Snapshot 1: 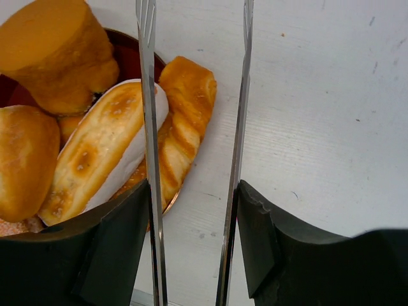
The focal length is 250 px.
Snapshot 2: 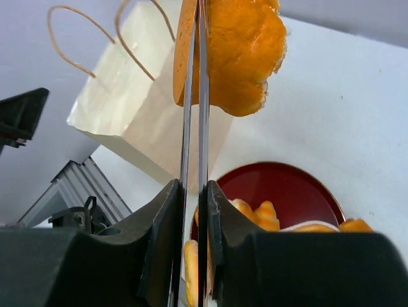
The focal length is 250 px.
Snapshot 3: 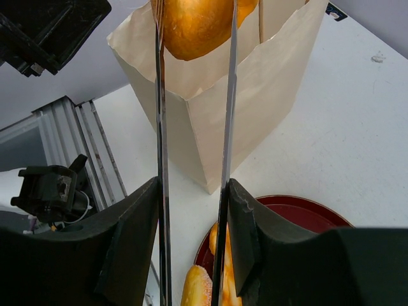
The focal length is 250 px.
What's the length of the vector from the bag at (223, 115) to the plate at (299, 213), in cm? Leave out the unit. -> 27.2
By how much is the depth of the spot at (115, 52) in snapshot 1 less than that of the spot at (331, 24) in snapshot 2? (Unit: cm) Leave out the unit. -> 29.3
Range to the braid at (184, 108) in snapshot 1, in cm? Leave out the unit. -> 26.6
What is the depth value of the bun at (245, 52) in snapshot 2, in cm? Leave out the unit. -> 16.5
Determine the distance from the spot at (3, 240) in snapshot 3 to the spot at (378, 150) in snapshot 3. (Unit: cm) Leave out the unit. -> 58.0
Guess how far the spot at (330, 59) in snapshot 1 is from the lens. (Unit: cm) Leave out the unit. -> 31.5
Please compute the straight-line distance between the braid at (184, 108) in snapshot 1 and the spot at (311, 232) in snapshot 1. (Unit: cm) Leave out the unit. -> 21.3
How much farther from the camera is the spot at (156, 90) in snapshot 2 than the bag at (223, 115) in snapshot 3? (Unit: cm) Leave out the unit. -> 10.9
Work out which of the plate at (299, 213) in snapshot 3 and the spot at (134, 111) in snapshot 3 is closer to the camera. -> plate at (299, 213) in snapshot 3
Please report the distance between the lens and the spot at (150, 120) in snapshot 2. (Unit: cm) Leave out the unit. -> 39.7
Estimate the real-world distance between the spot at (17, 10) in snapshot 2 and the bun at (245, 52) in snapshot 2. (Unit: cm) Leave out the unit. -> 62.1
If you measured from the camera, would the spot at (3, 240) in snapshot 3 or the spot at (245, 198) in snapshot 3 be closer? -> spot at (3, 240) in snapshot 3
